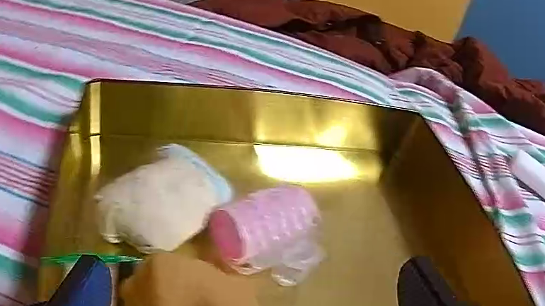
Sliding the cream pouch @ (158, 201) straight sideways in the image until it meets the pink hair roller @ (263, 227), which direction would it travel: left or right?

right

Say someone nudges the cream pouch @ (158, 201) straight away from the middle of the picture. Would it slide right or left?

left

